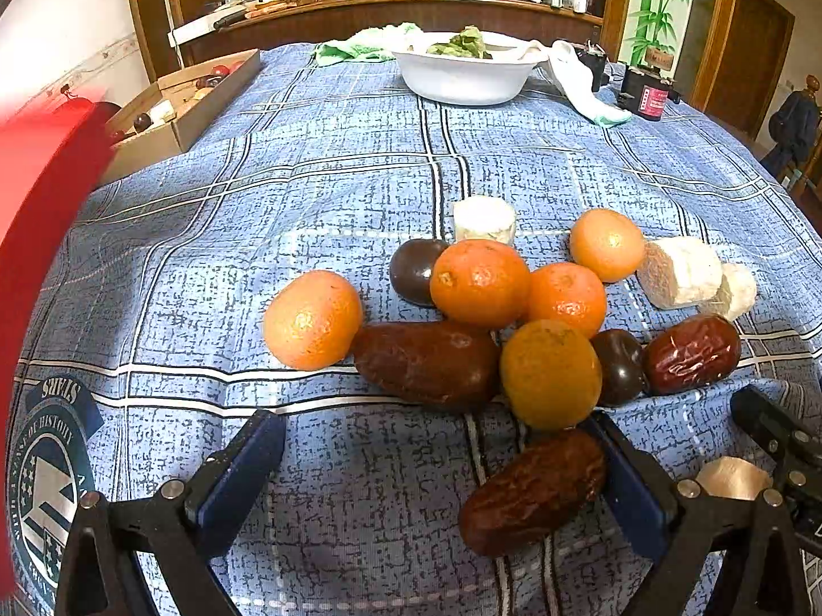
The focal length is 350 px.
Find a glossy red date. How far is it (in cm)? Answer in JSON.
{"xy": [692, 352], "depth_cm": 9.9}
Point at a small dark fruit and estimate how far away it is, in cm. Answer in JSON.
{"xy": [619, 366], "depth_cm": 10.1}
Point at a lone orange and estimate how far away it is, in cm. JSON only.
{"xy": [313, 321], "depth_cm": 10.2}
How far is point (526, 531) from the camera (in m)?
0.075
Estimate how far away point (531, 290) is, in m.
0.118
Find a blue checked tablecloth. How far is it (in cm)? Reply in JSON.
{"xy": [341, 173], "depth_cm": 20.0}
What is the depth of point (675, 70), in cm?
57.5
